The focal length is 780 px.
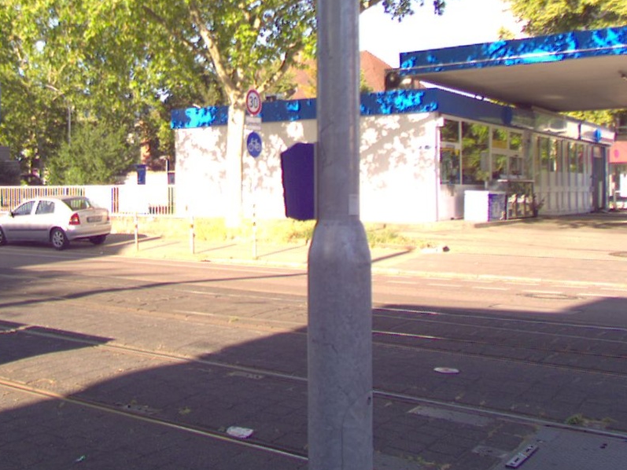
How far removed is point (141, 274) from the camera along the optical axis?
13178 millimetres

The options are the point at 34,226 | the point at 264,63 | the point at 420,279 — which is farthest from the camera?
the point at 34,226

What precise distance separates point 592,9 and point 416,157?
125 feet

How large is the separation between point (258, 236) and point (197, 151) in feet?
27.0

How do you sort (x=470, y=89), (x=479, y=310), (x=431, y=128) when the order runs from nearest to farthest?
1. (x=479, y=310)
2. (x=431, y=128)
3. (x=470, y=89)

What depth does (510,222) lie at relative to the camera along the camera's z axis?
1030 inches

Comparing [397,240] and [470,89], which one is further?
[470,89]

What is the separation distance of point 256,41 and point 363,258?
6370mm

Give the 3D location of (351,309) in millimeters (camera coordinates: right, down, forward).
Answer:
(385, 807, 9306)

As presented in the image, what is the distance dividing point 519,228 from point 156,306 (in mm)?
17360

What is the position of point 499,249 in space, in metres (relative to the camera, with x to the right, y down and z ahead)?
(4.01, 0.27, 19.11)

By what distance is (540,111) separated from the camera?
3402 centimetres

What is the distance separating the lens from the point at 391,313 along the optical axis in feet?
29.4

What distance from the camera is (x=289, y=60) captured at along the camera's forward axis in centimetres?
1986

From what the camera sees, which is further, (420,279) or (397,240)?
(397,240)

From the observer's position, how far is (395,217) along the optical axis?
24747 millimetres

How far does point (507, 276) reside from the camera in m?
15.2

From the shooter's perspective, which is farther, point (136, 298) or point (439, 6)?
point (439, 6)

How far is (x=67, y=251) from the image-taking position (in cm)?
2051

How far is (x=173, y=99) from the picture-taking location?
64978mm

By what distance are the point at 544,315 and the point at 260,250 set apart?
428 inches

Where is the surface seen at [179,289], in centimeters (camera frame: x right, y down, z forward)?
(-182, 74, 1068)

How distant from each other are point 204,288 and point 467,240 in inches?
427
